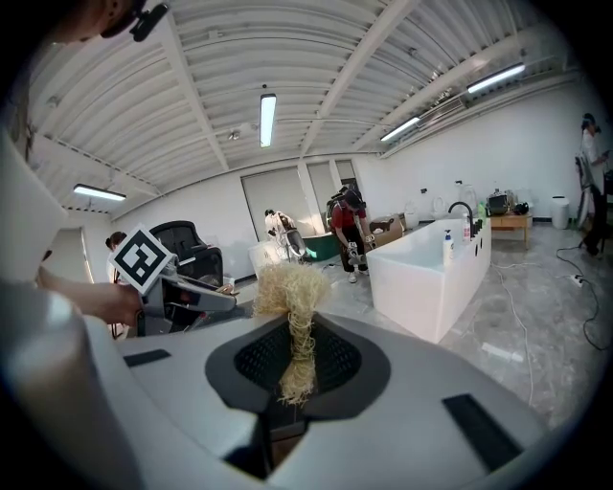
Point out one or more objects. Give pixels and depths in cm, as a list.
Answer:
- freestanding white tub (436,268): 62.8 cm

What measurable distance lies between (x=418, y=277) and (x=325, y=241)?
2449 mm

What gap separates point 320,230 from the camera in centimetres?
383.8

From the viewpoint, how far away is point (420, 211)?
364.2 centimetres

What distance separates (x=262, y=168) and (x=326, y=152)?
1.769 meters

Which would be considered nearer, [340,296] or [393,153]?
[340,296]

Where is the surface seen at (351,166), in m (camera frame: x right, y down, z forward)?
(1.425, -2.350, 4.115)

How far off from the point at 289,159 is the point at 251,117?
178.4 centimetres

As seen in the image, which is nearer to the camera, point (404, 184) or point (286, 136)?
point (286, 136)

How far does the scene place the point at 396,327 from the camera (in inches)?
37.57

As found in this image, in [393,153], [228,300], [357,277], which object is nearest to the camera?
[228,300]

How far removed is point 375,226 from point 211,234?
3.520m

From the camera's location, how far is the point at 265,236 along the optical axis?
3.460 meters

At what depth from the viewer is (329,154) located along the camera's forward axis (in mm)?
3753

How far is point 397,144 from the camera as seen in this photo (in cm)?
338.1

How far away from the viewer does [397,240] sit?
133.8 centimetres

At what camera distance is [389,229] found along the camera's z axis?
2284 mm

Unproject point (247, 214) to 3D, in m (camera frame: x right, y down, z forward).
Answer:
(-1.403, -0.625, 3.276)
